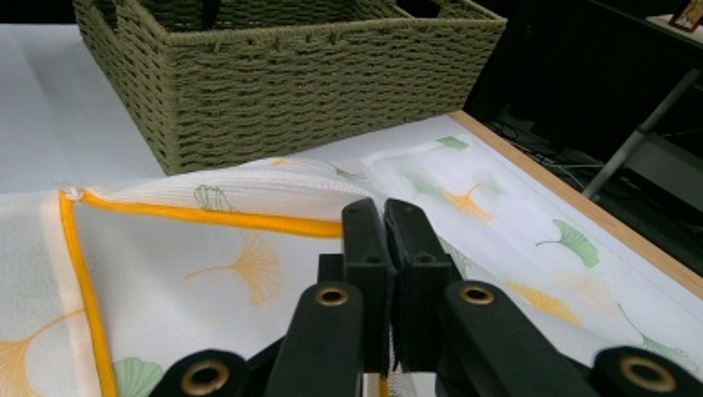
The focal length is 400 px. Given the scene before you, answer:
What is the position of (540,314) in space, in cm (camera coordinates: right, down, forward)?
(14.1, 8.6, 29.2)

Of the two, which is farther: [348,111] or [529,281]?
[348,111]

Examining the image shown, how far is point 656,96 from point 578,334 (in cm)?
173.0

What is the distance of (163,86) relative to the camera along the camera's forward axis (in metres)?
0.26

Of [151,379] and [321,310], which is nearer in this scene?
[321,310]

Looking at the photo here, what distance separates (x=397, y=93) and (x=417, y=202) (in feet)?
0.41

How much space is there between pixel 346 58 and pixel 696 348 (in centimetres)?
36.0

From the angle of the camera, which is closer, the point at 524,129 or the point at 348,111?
the point at 348,111

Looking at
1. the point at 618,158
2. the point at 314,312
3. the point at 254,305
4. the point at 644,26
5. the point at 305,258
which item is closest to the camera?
the point at 314,312

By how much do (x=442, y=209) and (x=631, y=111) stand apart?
5.690 ft

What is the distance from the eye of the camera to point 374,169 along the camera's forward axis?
378 millimetres

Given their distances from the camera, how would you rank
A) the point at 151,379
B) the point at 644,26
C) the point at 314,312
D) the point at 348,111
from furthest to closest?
the point at 644,26
the point at 348,111
the point at 151,379
the point at 314,312

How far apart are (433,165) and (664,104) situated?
135.6cm

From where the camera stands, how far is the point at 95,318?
0.699 feet

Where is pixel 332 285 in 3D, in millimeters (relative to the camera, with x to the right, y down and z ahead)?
(-4, 16, 73)

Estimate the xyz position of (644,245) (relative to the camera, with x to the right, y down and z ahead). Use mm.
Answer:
(305, 49, 411)

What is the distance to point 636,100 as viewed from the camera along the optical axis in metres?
1.63

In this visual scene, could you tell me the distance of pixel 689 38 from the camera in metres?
0.88

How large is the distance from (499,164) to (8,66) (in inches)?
19.50

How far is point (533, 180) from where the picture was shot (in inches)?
16.86

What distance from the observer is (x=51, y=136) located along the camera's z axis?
311 millimetres

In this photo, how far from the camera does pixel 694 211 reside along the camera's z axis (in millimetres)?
1612

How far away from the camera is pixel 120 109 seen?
1.171ft
